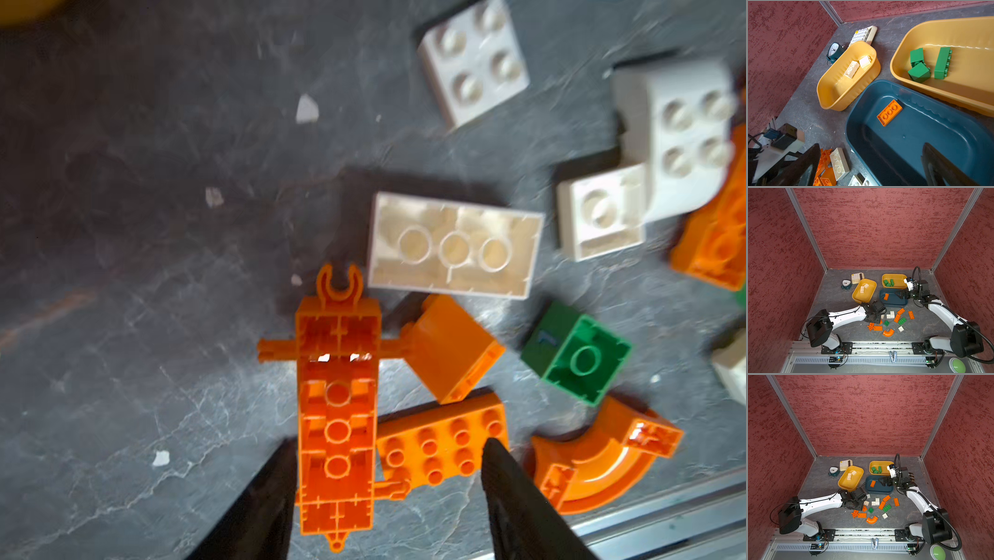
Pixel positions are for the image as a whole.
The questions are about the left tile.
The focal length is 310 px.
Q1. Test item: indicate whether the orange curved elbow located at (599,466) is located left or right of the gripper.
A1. right

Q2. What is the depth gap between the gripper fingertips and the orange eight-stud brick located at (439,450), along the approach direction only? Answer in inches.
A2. around 1.5 in

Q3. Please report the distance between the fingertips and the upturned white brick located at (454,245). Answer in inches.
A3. around 2.8 in

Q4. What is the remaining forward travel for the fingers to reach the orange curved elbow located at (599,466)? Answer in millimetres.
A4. around 41 mm

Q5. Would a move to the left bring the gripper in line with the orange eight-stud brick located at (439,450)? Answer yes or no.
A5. no

